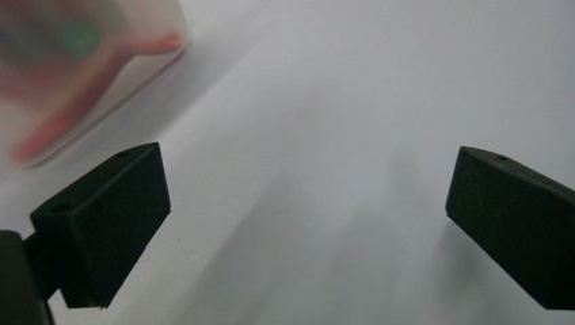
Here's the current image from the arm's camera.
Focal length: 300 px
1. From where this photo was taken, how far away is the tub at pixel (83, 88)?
151 millimeters
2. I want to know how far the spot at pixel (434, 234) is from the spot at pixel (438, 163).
33 millimeters
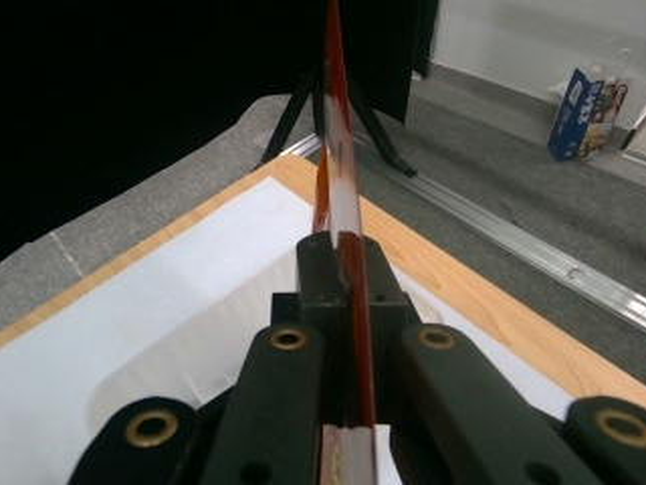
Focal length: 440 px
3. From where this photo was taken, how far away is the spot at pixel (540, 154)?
1506 millimeters
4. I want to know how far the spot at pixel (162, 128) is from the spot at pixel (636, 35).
1343 millimeters
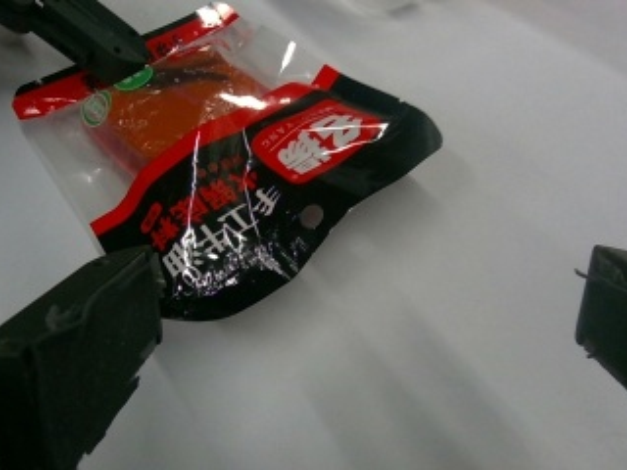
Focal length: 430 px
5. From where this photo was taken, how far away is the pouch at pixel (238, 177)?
150 millimeters
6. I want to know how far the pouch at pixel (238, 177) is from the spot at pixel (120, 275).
79 millimeters
